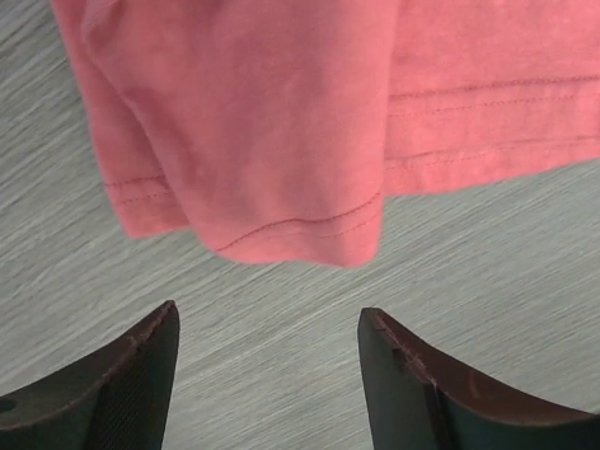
- the salmon-red t-shirt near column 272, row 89 range from camera: 13.4 centimetres
